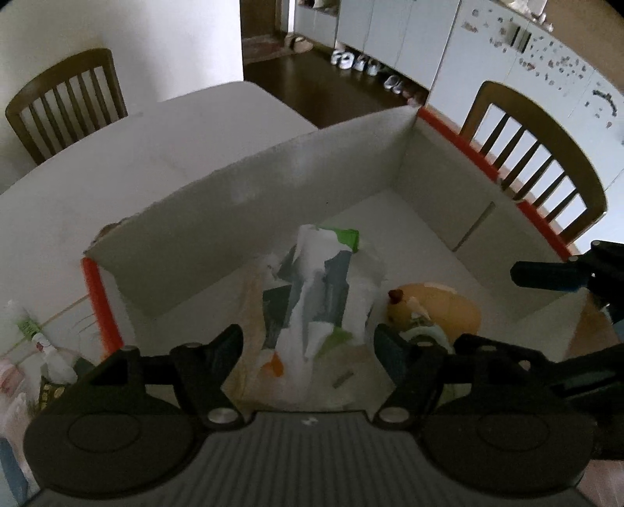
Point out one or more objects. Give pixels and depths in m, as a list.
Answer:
- open white cardboard box (272, 183): 0.194 m
- yellow plush toy (433, 307): 0.197 m

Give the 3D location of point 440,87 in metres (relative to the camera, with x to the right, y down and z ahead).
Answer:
(0.851, -1.108, 1.500)

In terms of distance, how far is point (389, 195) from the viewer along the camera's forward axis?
300 millimetres

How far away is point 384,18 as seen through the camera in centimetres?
146.3

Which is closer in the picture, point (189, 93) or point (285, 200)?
point (285, 200)

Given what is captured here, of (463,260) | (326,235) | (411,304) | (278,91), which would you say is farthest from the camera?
(278,91)

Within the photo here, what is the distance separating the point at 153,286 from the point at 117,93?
94.3 centimetres

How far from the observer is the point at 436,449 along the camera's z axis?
0.043 metres

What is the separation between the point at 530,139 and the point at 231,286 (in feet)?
5.654

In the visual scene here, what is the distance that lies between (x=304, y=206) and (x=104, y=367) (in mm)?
193

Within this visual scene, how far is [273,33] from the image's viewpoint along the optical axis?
2.337 meters

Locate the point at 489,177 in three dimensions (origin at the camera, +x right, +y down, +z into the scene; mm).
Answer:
(142, -65, 192)

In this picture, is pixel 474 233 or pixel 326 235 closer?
pixel 326 235

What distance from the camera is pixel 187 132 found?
34.1cm

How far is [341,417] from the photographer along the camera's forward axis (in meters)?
0.060

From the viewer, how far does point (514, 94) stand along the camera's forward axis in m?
0.502

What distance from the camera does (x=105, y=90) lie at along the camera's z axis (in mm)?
693

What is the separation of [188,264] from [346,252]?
11.2 centimetres
